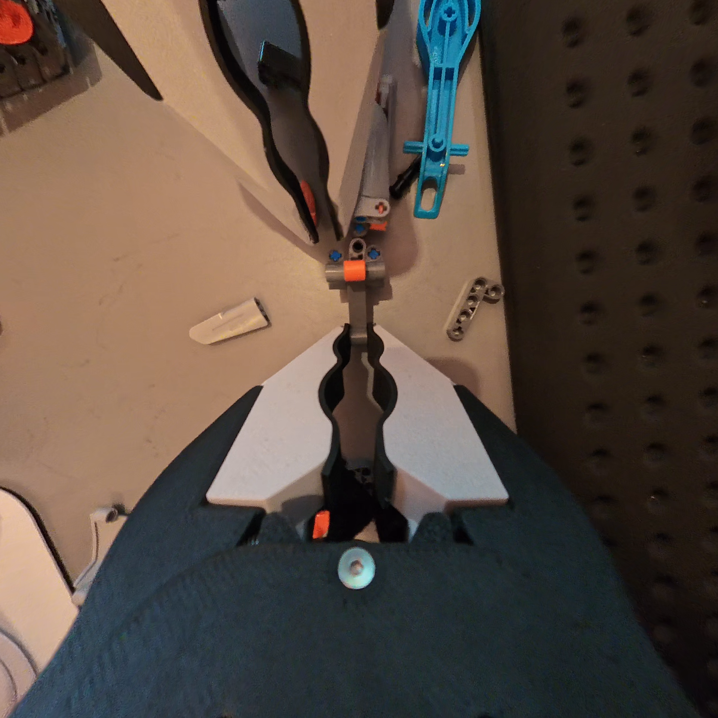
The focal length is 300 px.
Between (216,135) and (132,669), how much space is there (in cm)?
11.8

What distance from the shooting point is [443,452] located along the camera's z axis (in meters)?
0.073

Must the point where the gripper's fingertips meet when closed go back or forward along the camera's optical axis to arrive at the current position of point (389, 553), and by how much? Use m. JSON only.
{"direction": "back", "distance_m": 0.101}

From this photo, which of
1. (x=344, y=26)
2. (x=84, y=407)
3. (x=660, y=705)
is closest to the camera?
(x=660, y=705)

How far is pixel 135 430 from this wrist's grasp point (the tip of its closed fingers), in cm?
13.9

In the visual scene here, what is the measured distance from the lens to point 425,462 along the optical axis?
0.071 metres

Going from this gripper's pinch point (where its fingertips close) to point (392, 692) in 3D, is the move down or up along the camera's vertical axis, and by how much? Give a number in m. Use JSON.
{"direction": "down", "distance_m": 0.057}

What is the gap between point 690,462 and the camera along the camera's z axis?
133mm

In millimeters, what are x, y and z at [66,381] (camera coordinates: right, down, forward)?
(-163, 12, 168)

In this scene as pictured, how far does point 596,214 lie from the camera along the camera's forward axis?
0.123 m

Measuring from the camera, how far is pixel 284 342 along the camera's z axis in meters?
0.159

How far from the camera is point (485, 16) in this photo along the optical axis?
0.127 meters

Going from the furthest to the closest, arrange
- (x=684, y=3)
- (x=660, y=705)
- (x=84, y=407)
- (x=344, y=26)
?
(x=84, y=407), (x=684, y=3), (x=344, y=26), (x=660, y=705)

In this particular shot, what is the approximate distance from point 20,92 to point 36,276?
89 millimetres

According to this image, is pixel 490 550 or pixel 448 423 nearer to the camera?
pixel 490 550

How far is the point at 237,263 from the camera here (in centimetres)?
15.5

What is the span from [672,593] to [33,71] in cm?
39.2

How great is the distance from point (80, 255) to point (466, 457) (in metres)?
0.208

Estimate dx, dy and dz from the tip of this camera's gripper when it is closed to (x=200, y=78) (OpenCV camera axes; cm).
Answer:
(-4.2, -5.8, -7.3)

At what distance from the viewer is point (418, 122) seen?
0.142 m

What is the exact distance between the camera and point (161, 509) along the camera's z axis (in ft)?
0.201

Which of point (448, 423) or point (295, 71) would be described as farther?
point (295, 71)

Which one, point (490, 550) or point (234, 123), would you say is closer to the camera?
point (490, 550)

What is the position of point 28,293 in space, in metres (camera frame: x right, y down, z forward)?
(-0.178, -0.035, 0.163)

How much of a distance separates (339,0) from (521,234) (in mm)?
102

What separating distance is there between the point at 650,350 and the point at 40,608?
1.174ft

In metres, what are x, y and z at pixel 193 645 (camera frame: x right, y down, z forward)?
(-0.023, 0.039, 0.041)
